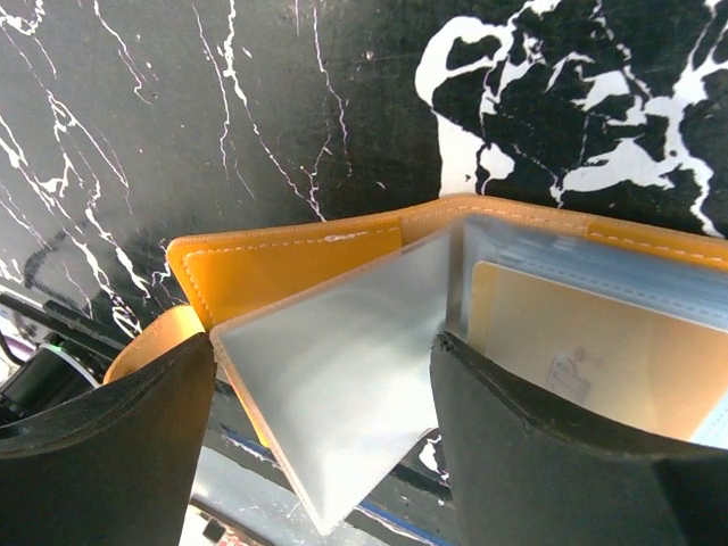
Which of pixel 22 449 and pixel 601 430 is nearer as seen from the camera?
pixel 22 449

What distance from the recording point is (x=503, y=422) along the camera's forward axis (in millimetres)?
90

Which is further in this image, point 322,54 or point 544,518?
point 322,54

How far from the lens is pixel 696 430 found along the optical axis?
120 millimetres

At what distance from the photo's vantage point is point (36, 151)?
0.654 feet

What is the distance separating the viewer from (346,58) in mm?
109

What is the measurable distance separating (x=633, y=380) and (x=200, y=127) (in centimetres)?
13.4

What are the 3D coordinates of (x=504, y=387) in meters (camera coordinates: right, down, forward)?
(0.028, 0.023, 0.101)

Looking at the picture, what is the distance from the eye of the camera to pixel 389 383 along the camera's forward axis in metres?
0.15

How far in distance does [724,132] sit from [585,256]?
0.03 metres

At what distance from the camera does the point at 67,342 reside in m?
0.37

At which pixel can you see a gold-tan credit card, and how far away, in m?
[607,354], 0.120 m

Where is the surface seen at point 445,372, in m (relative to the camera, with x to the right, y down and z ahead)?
(0.021, 0.027, 0.133)

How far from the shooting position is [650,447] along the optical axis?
0.07 m

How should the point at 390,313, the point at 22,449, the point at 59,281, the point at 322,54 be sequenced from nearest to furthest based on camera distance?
the point at 22,449 → the point at 322,54 → the point at 390,313 → the point at 59,281

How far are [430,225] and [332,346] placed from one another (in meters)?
0.04

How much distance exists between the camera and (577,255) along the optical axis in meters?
0.11

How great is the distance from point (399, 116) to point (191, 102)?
6.5 cm
